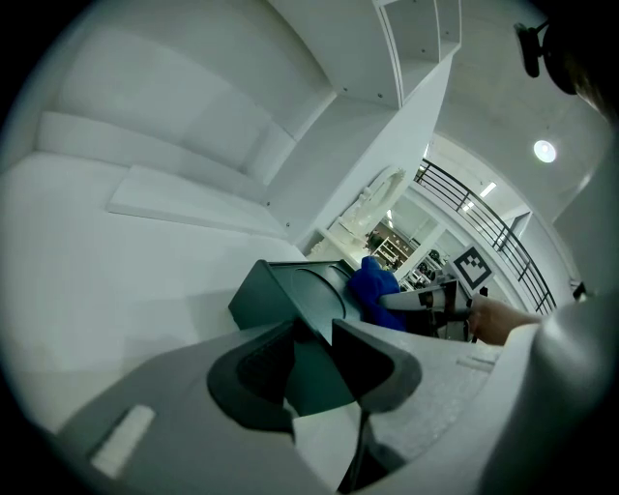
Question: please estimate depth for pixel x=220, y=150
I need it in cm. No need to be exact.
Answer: I'd say 32 centimeters.

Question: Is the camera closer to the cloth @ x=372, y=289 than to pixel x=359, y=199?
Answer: yes

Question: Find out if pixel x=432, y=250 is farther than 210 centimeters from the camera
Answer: yes

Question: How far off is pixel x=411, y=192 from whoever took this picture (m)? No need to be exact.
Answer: Looks like 2.92 meters.

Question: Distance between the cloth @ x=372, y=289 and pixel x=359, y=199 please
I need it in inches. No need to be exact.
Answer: I'd say 37 inches.

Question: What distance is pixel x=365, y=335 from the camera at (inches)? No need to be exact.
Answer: Estimated at 3 inches.

